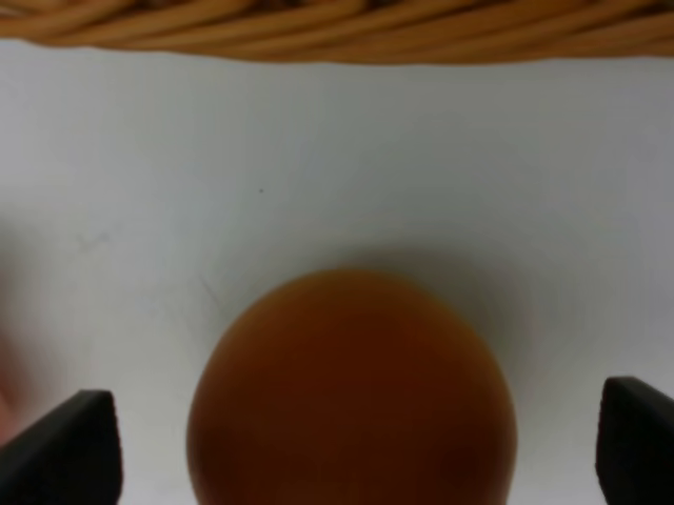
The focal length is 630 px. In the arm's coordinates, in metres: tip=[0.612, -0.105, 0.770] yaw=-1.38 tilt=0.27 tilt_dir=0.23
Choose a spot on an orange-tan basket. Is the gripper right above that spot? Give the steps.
Orange-tan basket: at (390, 32)
Spot straight below the gripper: (354, 357)
Error right in the picture ≈ 0.008 m
Error up in the picture ≈ 0.078 m
Picture right, in the arm's axes = (cos(yaw), sin(yaw)) = (cos(-1.38), sin(-1.38)) = (0.190, -0.982)
Picture up, in the arm's axes = (-sin(yaw), cos(yaw)) = (0.982, 0.190)
Move = error right × picture right + error up × picture up = 0.008 × (0.190, -0.982) + 0.078 × (0.982, 0.190) = (0.078, 0.007) m
New position = tip + move = (0.612, -0.105) + (0.078, 0.007) = (0.690, -0.098) m
Distance to move = √(0.078² + 0.007²) = 0.078 m
Lined up (within 0.02 m)? 0.078 ≥ 0.02, so no
